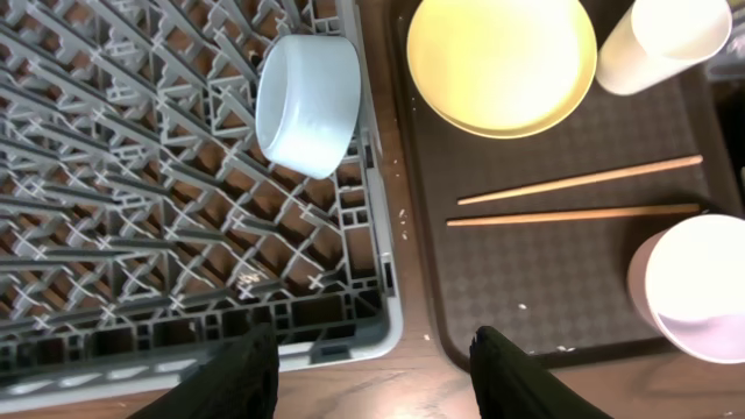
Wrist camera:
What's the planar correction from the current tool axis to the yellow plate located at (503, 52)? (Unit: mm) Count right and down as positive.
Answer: 131, -47
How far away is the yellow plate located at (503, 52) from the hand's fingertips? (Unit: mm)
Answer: 374
